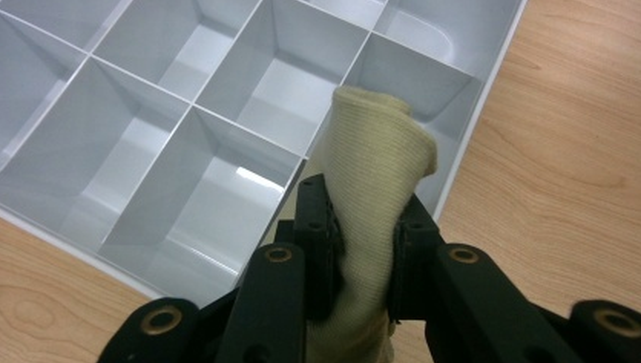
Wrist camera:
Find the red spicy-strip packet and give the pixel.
Can't see any red spicy-strip packet.
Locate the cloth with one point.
<374, 158>
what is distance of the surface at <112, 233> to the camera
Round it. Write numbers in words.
Fifteen centimetres.
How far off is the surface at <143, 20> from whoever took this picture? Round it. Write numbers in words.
Nineteen centimetres.
